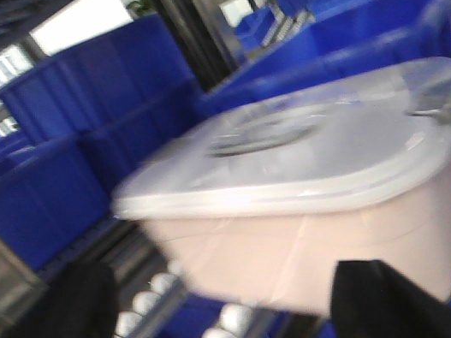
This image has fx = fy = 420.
1. Grasp planning: width of the blue crate at [82, 88]? Reply in plain English.
The breadth of the blue crate at [82, 88] is about 14.4 cm.
2. How far does the blue crate at [82, 88] extend at its longest? Reply in plain English.
The maximum extent of the blue crate at [82, 88] is roughly 36.1 cm.
3. Which sits in front relative to the camera, the white bin or the blue crate at [82, 88]? Reply in plain English.
Comparing the white bin with the blue crate at [82, 88], the nearer to the camera is the white bin.
